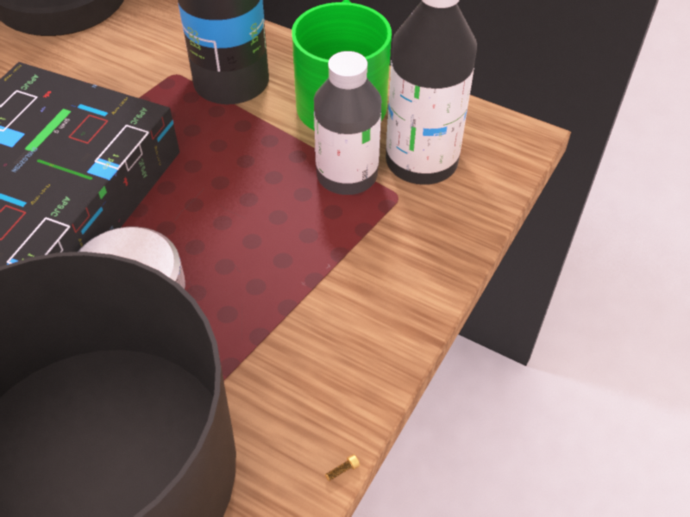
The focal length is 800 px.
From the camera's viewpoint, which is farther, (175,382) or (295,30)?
(295,30)

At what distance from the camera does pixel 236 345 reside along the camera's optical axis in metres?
0.607

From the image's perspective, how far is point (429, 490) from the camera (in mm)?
1338

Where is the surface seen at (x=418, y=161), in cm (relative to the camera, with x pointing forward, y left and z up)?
(69.1, -6.4, 8.4)

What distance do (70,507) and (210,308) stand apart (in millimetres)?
178

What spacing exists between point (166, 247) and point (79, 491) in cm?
19.0

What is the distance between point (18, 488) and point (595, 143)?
81.0 centimetres

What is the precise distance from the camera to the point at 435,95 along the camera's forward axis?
0.632 metres

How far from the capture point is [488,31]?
101.1cm

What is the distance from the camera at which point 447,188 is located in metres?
0.710

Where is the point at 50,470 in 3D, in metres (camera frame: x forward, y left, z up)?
(0.540, 0.199, -0.144)

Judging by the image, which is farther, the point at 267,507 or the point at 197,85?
the point at 197,85

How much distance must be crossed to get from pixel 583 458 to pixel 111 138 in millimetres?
1032

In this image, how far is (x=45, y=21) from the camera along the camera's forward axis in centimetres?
82.6

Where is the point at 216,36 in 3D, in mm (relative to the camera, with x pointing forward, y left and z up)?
(714, 115, 199)

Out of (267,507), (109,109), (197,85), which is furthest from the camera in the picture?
(197,85)

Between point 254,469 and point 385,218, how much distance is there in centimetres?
24.8

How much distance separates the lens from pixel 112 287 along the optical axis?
0.538 m

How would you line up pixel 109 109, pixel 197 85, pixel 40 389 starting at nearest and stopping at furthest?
pixel 40 389 < pixel 109 109 < pixel 197 85

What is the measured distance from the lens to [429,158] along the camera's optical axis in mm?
687

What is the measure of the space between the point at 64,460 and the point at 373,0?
75.1cm

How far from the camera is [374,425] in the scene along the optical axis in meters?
0.568

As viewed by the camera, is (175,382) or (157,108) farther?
(157,108)
